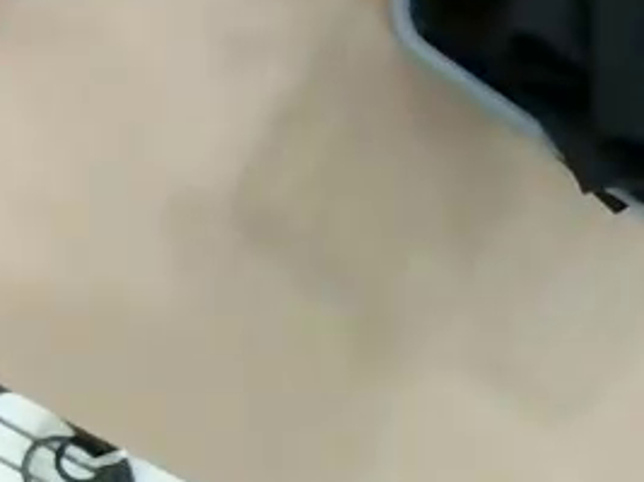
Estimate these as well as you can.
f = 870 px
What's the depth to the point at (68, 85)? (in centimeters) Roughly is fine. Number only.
42
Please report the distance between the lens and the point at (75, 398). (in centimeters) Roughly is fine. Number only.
46
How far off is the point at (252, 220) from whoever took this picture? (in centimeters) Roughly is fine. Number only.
44
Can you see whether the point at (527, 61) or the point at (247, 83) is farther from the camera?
point at (247, 83)
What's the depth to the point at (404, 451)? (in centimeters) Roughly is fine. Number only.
48
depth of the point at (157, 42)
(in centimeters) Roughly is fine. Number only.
42
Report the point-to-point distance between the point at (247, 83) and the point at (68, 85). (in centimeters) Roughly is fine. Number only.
9
